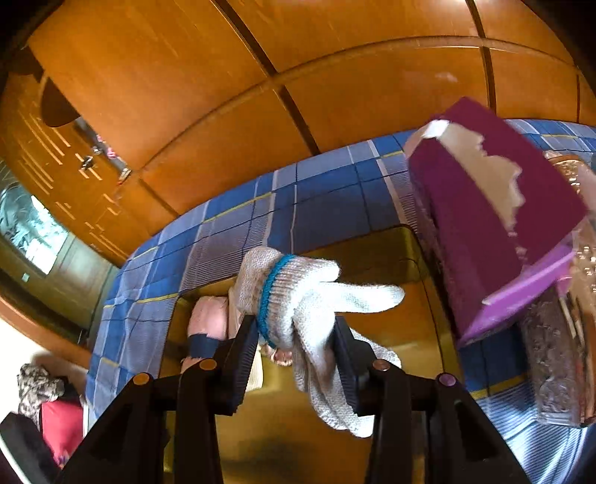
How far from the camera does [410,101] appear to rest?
0.919ft

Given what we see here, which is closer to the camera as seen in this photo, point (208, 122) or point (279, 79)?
point (279, 79)

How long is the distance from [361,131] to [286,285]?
359 millimetres

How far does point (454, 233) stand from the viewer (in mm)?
81

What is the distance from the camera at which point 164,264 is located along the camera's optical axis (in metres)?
0.441

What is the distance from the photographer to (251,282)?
123mm

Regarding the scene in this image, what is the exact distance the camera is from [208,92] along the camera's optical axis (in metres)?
0.293

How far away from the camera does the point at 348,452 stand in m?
0.133

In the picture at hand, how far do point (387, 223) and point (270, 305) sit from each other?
0.182m

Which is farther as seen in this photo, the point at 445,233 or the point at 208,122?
the point at 208,122

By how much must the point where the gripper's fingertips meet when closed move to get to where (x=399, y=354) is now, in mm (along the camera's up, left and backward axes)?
(-42, -87, -33)

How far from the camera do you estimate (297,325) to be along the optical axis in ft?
0.331

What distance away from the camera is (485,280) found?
6.0 cm

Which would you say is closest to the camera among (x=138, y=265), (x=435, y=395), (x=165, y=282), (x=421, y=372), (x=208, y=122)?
(x=435, y=395)

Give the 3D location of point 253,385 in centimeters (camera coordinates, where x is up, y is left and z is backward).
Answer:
(-11.6, 3.6, -18.6)

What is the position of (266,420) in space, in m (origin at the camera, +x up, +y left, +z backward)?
(-0.156, 0.026, -0.181)

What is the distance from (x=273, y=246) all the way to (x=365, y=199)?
0.435 feet

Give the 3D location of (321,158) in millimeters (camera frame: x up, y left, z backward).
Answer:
(173, -49, -364)

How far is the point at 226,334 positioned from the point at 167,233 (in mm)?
397

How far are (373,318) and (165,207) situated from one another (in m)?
0.562

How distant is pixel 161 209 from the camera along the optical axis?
53.2 centimetres

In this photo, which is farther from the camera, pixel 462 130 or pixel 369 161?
pixel 369 161

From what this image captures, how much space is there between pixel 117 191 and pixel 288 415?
693 mm

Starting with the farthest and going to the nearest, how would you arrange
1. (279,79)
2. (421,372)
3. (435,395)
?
(279,79) > (421,372) > (435,395)

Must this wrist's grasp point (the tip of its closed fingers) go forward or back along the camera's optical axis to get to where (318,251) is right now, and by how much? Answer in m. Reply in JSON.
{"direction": "forward", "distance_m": 0.068}

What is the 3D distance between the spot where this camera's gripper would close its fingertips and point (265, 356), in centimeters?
11.5

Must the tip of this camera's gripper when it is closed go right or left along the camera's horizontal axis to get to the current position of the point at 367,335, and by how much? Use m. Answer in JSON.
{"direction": "right", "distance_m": 0.064}
